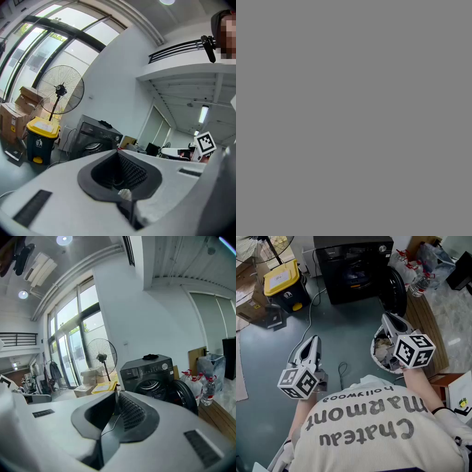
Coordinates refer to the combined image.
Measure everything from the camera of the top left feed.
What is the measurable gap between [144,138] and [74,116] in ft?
9.158

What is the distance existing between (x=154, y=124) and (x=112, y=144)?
9.467ft

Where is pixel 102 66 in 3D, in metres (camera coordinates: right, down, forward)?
(-0.341, -1.146, 1.324)

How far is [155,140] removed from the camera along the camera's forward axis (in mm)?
3656

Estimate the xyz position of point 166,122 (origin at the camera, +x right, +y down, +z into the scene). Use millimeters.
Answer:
(3044, 288, 3929)

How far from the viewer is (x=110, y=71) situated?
1.442 metres

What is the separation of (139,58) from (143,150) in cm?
296.8

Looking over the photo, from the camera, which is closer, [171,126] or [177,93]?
[177,93]

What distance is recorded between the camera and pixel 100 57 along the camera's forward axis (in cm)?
123.9

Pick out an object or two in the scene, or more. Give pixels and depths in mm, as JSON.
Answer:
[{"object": "machine", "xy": [92, 137], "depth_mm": 759}]

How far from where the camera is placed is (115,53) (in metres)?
1.374

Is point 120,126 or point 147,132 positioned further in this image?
point 147,132

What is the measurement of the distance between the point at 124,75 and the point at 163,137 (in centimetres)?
459.1

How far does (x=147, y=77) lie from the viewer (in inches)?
63.38

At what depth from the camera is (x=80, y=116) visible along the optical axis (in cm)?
133.8

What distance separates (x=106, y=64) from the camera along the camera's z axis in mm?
1348

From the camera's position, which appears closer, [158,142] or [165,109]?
[165,109]

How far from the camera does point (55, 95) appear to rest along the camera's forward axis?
867mm
